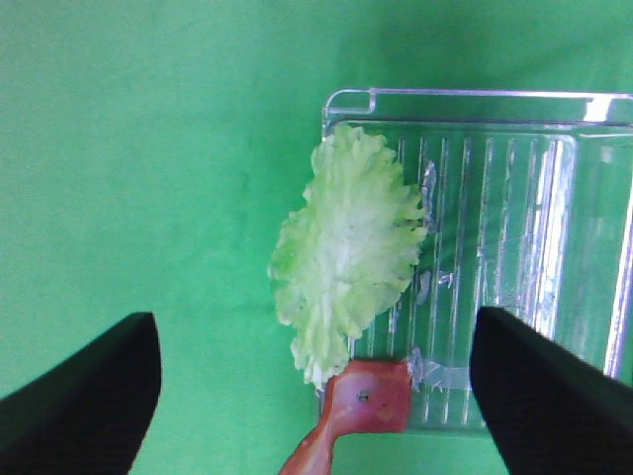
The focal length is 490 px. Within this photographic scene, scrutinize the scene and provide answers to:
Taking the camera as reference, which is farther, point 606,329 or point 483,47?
point 606,329

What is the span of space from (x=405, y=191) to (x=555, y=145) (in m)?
0.078

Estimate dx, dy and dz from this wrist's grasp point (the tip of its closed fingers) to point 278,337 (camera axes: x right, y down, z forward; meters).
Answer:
(-0.021, 0.038, 0.158)

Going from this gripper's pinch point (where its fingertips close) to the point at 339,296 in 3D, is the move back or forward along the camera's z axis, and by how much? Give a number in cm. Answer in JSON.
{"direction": "forward", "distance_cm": 11.9}

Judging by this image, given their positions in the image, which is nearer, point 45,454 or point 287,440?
point 45,454

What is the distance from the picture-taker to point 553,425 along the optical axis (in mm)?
86

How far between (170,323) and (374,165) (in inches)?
5.74

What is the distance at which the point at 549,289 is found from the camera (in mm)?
263

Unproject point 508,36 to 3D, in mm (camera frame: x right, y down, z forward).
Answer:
(95, -88, 241)

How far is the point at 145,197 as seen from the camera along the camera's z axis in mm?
265

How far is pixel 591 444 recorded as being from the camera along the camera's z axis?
0.245 ft

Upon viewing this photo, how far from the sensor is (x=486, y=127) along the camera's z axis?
0.816 feet

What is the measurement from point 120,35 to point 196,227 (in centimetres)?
10.5

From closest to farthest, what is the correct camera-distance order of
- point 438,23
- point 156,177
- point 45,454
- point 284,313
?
point 45,454
point 284,313
point 438,23
point 156,177

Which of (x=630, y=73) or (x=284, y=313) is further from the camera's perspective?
(x=630, y=73)

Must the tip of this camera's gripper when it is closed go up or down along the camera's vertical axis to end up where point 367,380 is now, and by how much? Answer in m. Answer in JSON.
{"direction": "down", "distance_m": 0.061}

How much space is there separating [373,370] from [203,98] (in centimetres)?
17.4

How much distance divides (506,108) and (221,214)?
0.158 meters

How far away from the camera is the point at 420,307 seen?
26.9cm

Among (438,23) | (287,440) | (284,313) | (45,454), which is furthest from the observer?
(287,440)

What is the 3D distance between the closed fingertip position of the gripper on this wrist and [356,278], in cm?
13.4

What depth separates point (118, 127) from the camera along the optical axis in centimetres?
25.8

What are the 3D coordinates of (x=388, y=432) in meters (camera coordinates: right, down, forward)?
(0.043, 0.126, 0.286)

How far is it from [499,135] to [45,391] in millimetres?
228

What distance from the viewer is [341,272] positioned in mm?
239

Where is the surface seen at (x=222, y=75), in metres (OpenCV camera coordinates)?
(-0.047, -0.072, 0.251)

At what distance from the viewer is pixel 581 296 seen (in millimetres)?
263
